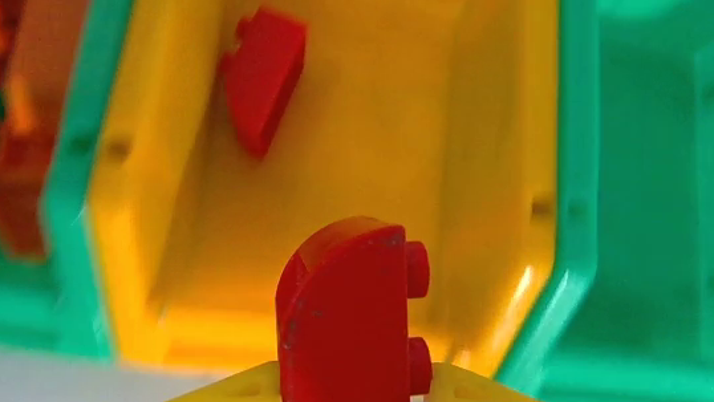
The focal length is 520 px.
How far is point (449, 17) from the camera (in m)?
0.235
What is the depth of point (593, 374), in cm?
17.4
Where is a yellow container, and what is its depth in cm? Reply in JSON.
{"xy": [417, 126], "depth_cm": 22.5}
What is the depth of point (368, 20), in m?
0.232
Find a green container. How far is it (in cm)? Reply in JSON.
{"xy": [653, 319], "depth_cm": 22.3}
